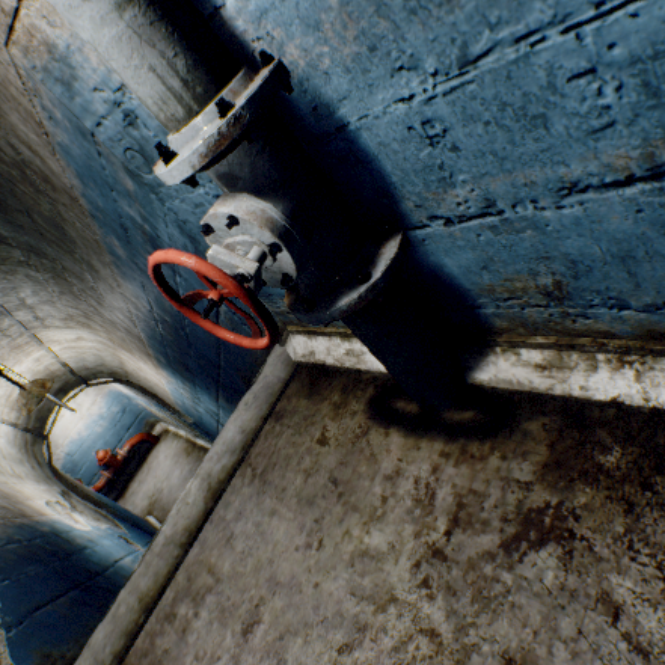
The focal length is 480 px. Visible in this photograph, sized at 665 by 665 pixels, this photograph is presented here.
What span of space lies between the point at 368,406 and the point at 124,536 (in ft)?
17.2

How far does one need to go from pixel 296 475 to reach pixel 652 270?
1279mm

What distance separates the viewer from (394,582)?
1347 mm

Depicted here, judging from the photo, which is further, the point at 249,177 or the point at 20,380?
the point at 20,380

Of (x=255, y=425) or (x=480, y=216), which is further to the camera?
(x=255, y=425)

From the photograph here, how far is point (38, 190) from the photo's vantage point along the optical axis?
2303 mm

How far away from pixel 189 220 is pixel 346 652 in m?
1.47

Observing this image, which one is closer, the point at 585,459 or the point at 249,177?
the point at 249,177

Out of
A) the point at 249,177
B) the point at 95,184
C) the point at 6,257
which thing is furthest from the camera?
the point at 6,257

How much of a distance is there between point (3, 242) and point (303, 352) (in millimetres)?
2404

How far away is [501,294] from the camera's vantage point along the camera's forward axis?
1.29 meters

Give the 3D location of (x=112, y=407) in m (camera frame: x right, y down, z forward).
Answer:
(-4.71, 1.59, 9.84)

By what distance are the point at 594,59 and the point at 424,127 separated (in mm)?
303

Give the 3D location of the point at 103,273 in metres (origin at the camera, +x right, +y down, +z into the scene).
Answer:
(-1.50, -0.39, 2.98)

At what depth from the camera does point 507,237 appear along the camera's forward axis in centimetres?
111

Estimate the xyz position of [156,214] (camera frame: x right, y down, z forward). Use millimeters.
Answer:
(-722, -479, 1876)

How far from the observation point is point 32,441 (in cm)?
566

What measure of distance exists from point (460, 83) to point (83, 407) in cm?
1031

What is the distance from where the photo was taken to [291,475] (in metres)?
1.82

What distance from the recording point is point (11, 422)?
16.4 feet

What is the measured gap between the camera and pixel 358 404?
185 cm

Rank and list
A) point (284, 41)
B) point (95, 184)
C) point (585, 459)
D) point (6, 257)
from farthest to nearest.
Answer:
1. point (6, 257)
2. point (95, 184)
3. point (585, 459)
4. point (284, 41)

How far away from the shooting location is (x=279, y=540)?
166 centimetres
